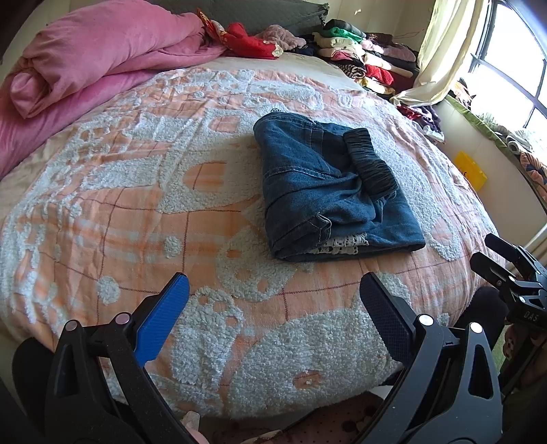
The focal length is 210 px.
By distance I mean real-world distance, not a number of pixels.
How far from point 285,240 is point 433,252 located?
0.711ft

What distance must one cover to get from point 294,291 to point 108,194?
20.8cm

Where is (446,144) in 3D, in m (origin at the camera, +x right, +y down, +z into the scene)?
(1.404, -0.592, 1.188)

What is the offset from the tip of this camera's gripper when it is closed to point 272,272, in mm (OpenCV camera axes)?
(1, 9, 38)

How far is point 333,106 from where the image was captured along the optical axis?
44.7cm

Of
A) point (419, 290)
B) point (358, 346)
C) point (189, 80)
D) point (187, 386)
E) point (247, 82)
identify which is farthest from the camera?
point (247, 82)

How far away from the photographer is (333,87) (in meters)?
0.605

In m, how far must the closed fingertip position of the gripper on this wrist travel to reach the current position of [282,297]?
0.041

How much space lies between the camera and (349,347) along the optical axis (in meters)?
0.148

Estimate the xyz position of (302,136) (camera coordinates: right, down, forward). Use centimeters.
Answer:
(3.3, -9.0, 21.8)

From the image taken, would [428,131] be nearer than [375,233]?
No

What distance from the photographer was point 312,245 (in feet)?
0.484

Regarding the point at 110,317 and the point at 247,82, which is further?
the point at 247,82

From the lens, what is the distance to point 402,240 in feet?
0.606

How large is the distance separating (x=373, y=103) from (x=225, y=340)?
2.555 ft

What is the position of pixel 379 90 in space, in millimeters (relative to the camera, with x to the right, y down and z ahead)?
(896, -1068, 1359)

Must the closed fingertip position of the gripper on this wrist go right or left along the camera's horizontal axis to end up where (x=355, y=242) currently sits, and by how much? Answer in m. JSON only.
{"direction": "right", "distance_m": 0.073}

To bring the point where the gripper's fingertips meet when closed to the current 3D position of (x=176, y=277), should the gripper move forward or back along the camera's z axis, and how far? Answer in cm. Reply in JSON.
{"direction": "back", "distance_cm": 3.4}

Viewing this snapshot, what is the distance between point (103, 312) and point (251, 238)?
0.478 ft

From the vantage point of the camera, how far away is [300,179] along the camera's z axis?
0.163m

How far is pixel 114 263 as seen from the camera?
0.138 metres

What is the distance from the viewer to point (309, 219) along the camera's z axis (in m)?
0.140

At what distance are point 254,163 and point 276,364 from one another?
0.680 feet

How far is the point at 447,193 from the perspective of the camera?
1.040ft

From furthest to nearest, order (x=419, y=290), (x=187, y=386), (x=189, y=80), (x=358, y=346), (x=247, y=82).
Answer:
(x=247, y=82), (x=189, y=80), (x=419, y=290), (x=358, y=346), (x=187, y=386)

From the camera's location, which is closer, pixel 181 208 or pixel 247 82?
pixel 181 208

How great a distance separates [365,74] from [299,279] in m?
1.815
